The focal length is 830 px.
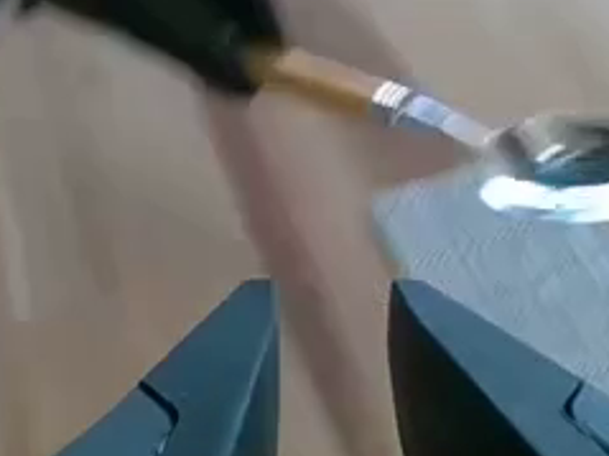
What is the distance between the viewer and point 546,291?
0.288 metres

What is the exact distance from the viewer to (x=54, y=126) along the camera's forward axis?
32.9 centimetres

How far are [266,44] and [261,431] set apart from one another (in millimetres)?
207

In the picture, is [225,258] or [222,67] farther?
[225,258]

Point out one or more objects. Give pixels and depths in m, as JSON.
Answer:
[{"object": "spoon", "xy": [594, 169], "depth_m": 0.314}]

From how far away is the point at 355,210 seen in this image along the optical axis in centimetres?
30.6

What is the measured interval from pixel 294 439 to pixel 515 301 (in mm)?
89

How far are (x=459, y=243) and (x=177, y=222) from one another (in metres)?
0.103

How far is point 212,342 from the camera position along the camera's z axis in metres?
0.084

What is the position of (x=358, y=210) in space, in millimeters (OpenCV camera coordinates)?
(19, -7, 306)

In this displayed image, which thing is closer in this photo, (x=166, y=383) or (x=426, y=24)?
(x=166, y=383)

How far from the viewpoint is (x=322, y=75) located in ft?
0.866

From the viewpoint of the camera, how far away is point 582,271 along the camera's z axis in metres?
0.292

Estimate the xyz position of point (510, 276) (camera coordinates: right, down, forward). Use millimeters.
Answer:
(71, 16, 291)

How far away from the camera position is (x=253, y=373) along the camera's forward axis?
0.077 m

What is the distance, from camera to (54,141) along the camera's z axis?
32.5cm

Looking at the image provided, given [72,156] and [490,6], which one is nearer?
[72,156]

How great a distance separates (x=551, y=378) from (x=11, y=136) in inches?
11.45
